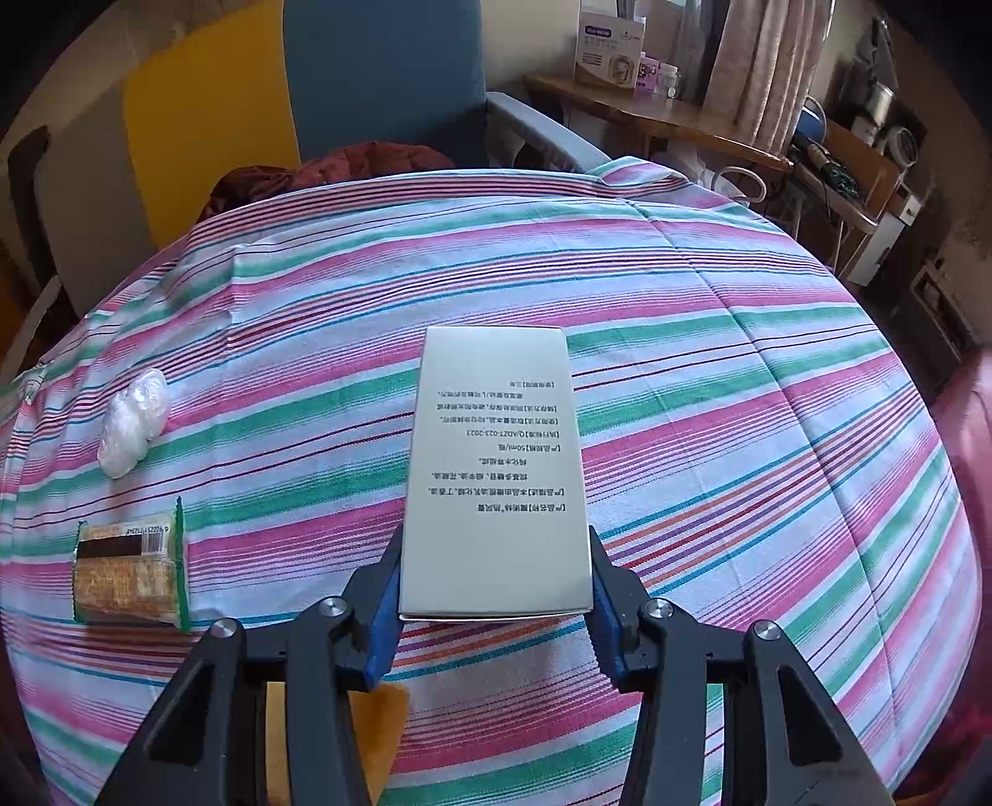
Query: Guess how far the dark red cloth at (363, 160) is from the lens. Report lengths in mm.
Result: 409mm
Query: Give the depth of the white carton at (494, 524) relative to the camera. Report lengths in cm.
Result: 9.8cm
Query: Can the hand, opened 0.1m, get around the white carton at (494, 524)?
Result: yes
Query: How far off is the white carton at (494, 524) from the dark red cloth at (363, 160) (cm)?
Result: 54.1cm
